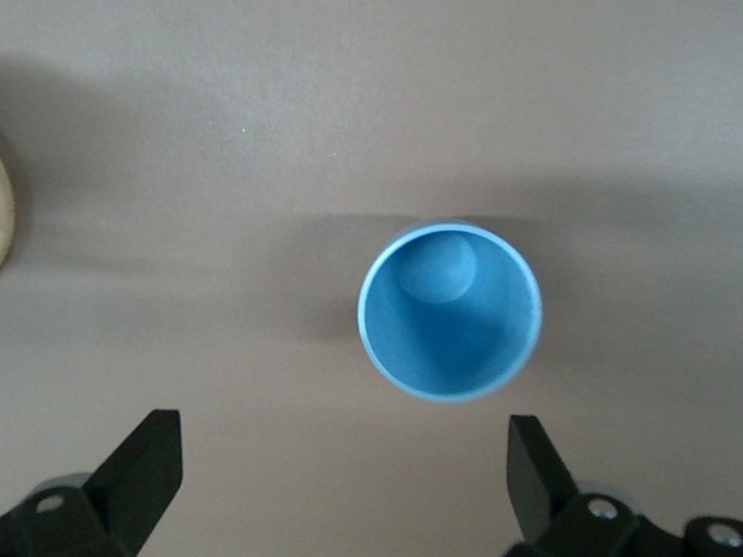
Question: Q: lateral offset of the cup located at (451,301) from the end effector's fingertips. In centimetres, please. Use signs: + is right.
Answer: 5.3

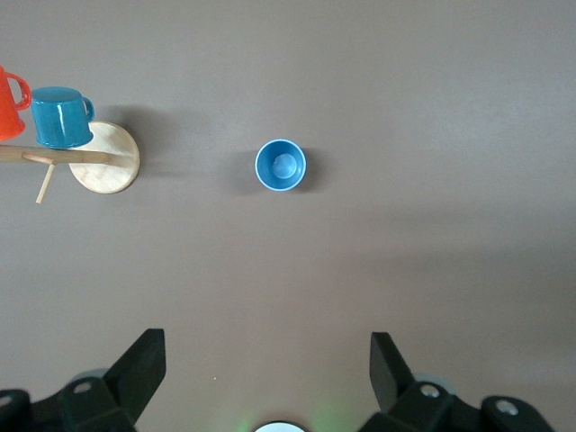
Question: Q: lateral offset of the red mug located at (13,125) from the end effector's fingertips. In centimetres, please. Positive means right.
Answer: -30.2

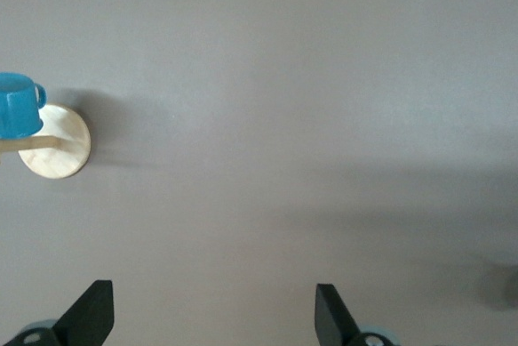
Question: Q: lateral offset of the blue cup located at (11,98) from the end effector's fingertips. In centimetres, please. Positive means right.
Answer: -28.1

